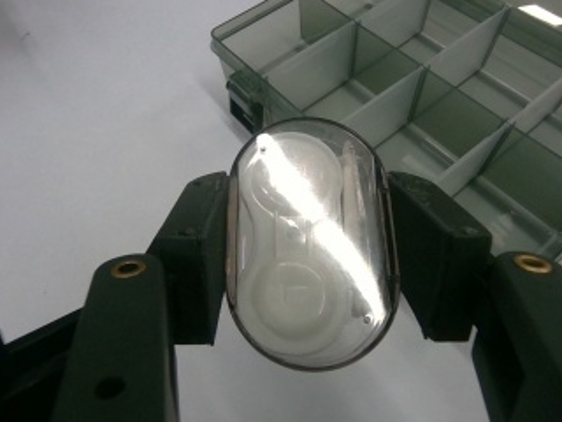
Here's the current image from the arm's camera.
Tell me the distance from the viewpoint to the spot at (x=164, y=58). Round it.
27cm
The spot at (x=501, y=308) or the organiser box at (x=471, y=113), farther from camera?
The organiser box at (x=471, y=113)
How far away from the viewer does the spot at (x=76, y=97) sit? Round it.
26cm
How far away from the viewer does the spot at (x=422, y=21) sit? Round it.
24cm
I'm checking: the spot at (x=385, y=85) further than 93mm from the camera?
Yes
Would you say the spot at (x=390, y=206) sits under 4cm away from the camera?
No
